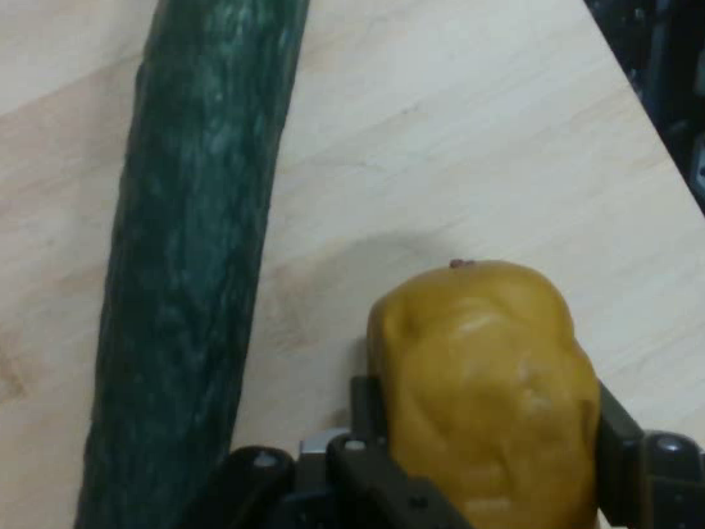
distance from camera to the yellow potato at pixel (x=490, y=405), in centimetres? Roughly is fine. It's roughly 15 centimetres from the lens.
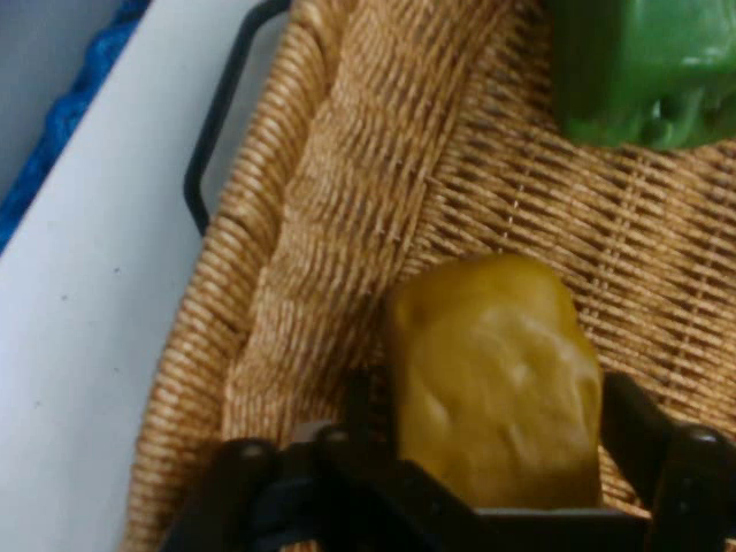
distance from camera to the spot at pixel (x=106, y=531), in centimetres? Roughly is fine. It's roughly 22 centimetres from the lens.
